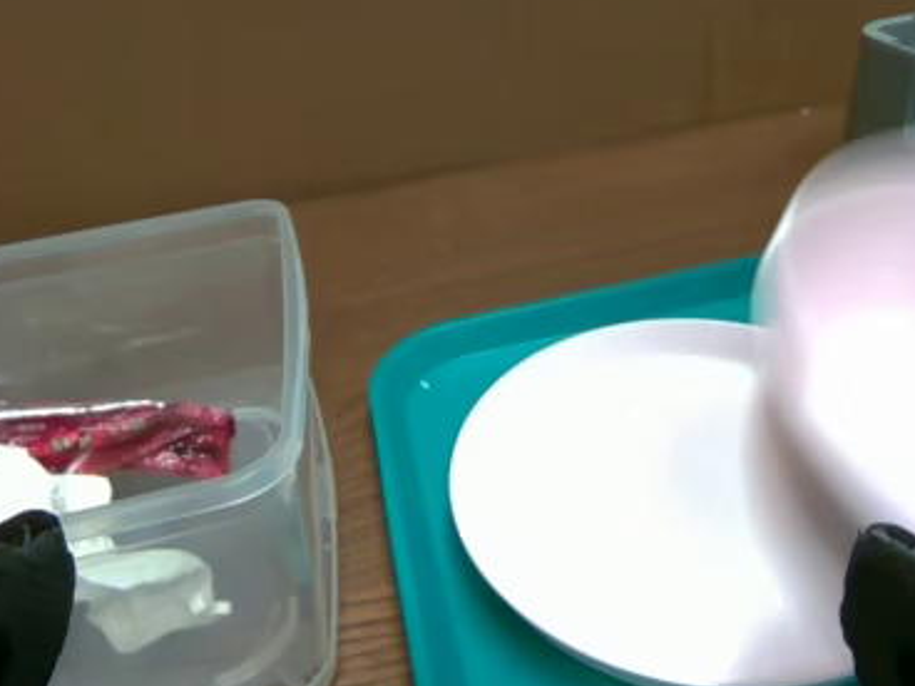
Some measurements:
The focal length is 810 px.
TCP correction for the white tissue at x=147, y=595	84 millimetres left, 101 millimetres down
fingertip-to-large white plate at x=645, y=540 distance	222 millimetres
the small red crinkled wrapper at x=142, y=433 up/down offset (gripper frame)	132 millimetres down
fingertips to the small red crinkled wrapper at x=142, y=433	269 millimetres
